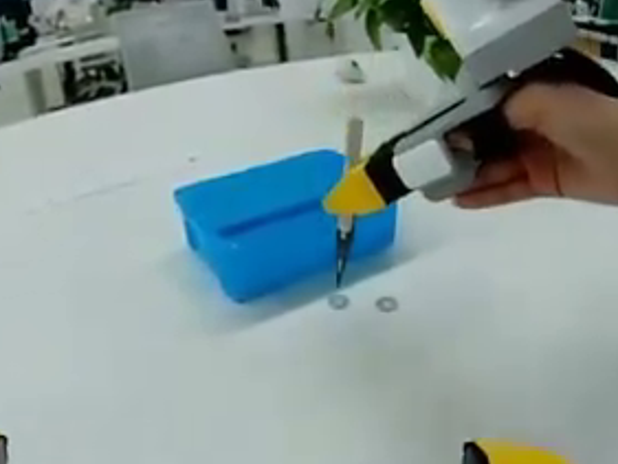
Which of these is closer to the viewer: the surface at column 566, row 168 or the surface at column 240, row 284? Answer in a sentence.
The surface at column 566, row 168 is nearer.
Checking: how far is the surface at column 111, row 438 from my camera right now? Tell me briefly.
Somewhere near 23.3 centimeters.
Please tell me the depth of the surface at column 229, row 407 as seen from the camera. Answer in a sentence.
I'd estimate 25.8 centimeters.
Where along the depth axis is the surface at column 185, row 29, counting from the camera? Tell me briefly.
About 164.7 centimeters.
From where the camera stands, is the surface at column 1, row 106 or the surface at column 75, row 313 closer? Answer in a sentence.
Pretty sure it's the surface at column 75, row 313.
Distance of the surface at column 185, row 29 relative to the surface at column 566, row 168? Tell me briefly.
approx 172.1 centimeters
